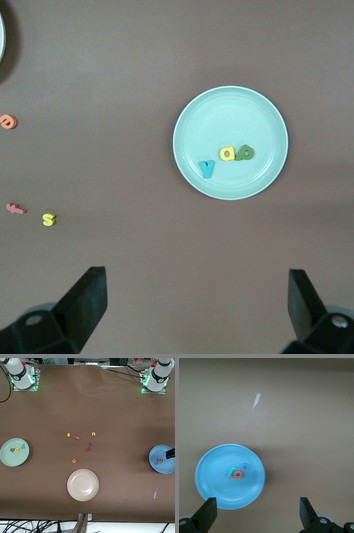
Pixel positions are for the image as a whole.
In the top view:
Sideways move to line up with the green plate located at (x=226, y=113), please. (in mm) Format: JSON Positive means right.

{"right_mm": 26}

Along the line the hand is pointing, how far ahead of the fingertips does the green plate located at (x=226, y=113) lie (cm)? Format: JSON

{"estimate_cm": 39.6}

